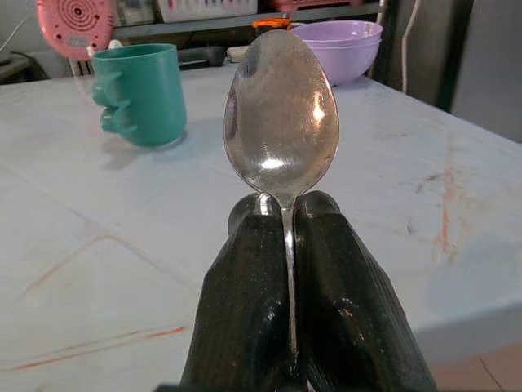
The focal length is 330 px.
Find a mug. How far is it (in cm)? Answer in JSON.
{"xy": [139, 90], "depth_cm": 31.1}
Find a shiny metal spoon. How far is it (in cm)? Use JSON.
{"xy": [281, 122], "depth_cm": 11.3}
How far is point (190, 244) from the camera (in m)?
0.216
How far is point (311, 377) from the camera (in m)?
0.065
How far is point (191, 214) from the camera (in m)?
0.245
